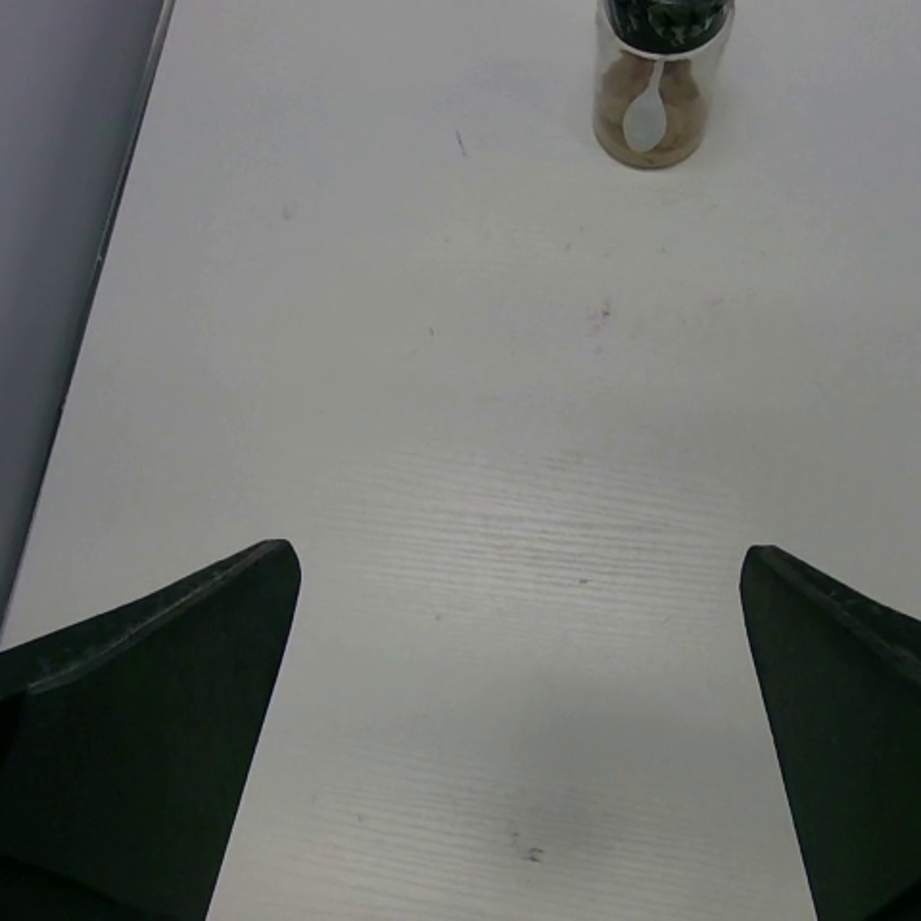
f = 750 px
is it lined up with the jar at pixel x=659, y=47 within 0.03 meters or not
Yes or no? No
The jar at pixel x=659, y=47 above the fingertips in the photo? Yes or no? Yes
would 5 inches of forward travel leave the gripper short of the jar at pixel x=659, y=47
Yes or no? Yes
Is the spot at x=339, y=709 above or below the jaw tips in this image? Below
